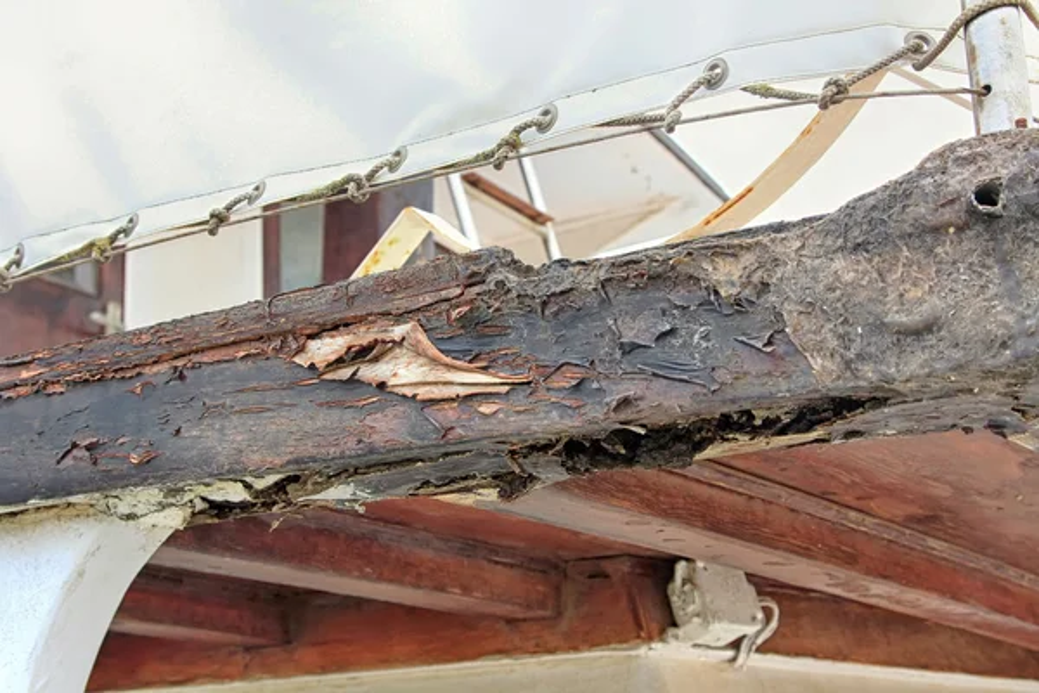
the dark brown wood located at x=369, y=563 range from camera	6 feet.
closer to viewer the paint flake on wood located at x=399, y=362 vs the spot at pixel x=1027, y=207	The spot at pixel x=1027, y=207.
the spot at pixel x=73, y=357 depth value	5 feet.
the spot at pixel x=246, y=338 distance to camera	5 feet.
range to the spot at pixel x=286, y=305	5 feet.
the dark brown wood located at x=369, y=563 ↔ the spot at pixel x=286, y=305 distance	2 feet.
